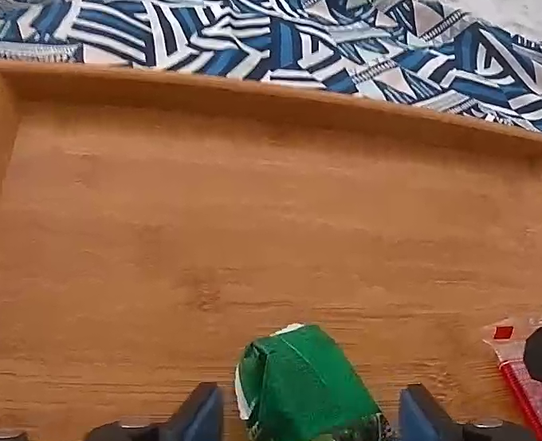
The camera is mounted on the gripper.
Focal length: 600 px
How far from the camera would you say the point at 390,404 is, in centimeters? 20 centimeters
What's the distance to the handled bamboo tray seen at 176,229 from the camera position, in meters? 0.23 meters
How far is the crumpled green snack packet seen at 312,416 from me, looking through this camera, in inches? 6 inches
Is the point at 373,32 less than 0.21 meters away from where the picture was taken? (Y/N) N
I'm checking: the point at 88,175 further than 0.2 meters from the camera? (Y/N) Y
